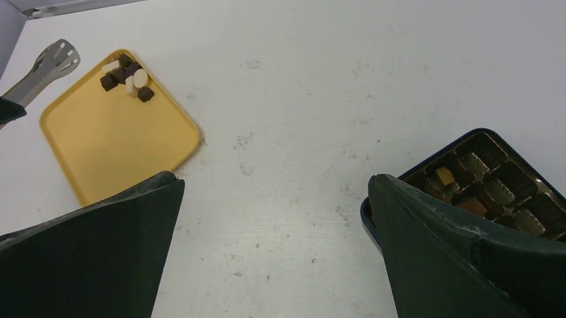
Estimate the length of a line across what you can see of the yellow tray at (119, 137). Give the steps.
Physical size ≈ 22.4 cm
Edge pixels: (66, 176), (165, 92)
Size in pixels = √((165 - 66)² + (176 - 92)²) = 130 px
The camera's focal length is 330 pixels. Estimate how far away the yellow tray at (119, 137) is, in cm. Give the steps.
Distance from the camera = focal length × physical size / size in pixels = 330 × 22.4 / 130 = 56.9 cm
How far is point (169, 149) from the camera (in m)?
0.533
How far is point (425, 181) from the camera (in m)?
0.393
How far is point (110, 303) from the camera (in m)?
0.089
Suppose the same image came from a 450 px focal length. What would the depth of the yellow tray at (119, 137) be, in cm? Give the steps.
Distance from the camera = focal length × physical size / size in pixels = 450 × 22.4 / 130 = 77.5 cm
